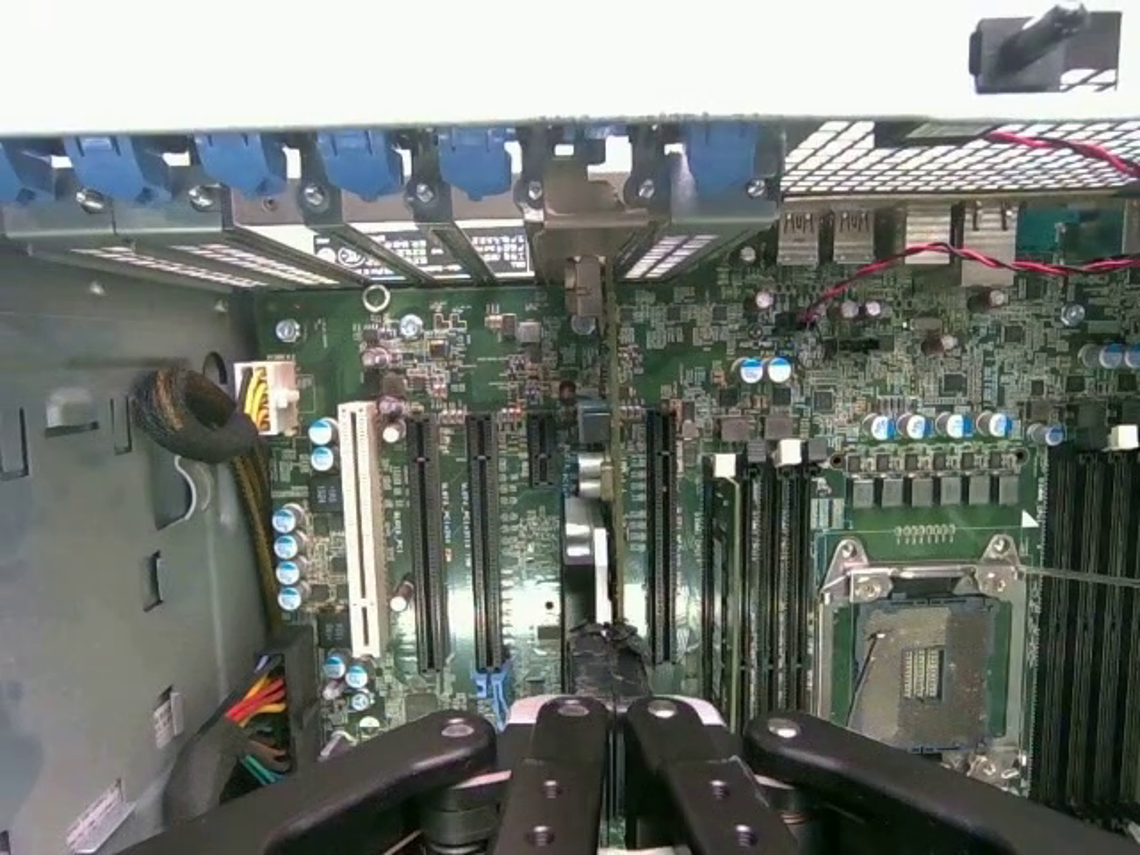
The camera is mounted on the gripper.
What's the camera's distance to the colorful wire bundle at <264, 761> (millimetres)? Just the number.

217

